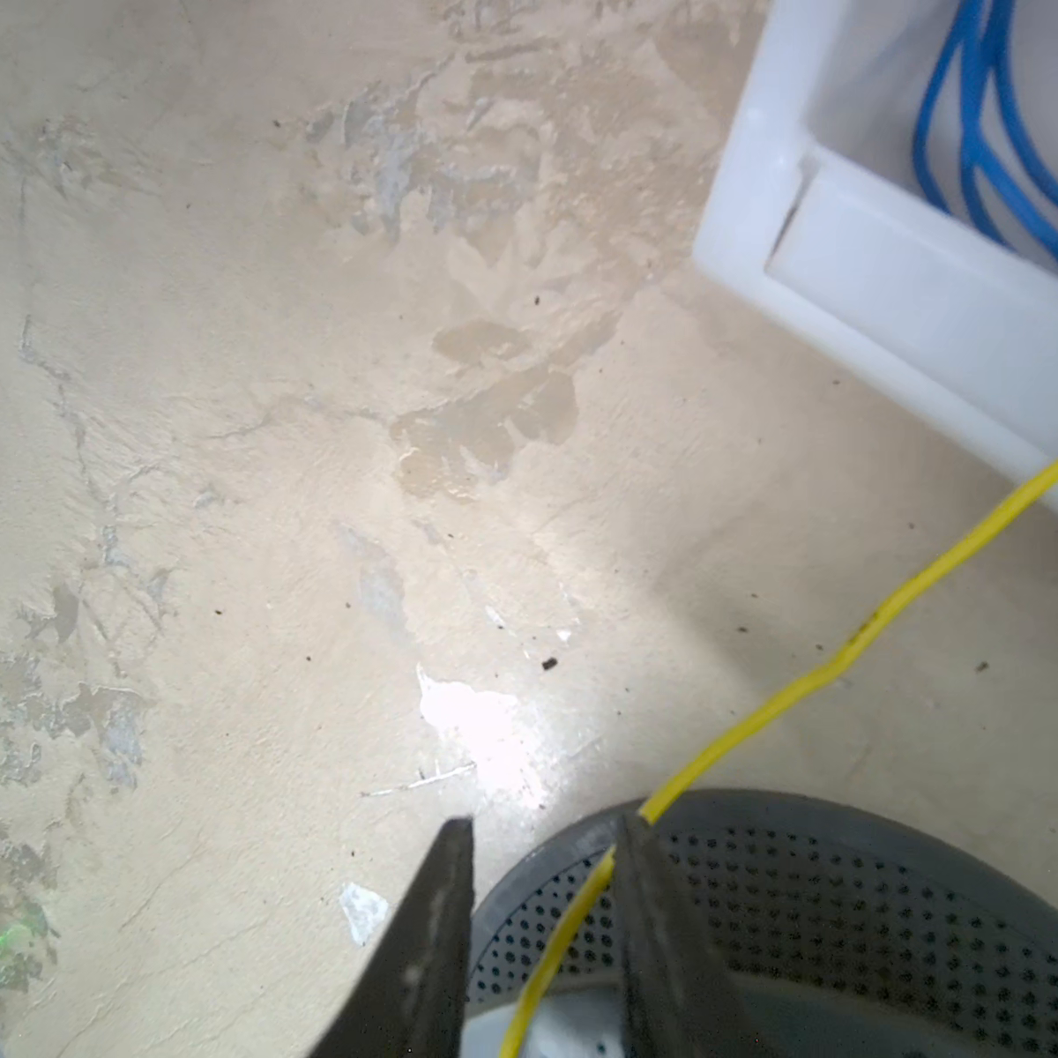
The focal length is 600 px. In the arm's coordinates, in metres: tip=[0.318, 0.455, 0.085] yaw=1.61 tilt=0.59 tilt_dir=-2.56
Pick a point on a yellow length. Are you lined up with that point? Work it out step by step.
Yellow length: pixel (739, 736)
Spot straight below the gripper: (621, 733)
Offset right in the picture ≈ 0.030 m
Offset up in the picture ≈ 0.002 m
Picture right, in the arm's axes = (cos(yaw), sin(yaw)) = (cos(1.61), sin(1.61)) = (-0.039, 0.999)
Picture up, in the arm's axes = (-sin(yaw), cos(yaw)) = (-0.999, -0.039)
Move = offset right × picture right + offset up × picture up = 0.030 × (-0.039, 0.999) + 0.002 × (-0.999, -0.039) = (-0.003, 0.030) m
Goal = tip + move = (0.318, 0.455) + (-0.003, 0.030) = (0.315, 0.485) m
Distance to move = √((-0.003)² + 0.030²) = 0.030 m
Lined up (within 0.02 m)? 0.030 ≥ 0.02, so no
